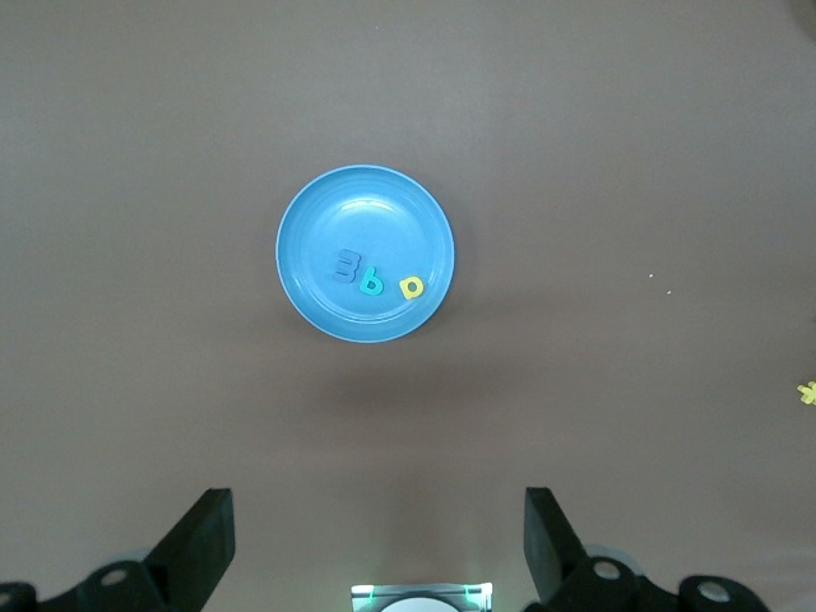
**Question:** Quick one: depth of the blue plate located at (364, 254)?
**Answer:** about 56.6 centimeters

**Question:** From the wrist camera, does the blue plate show up left or right of the gripper?
**Answer:** left

**Question:** how much up/down does the arm need to go, in the gripper's frame, to face the blue plate straight on
**Answer:** up: 9.2 centimeters

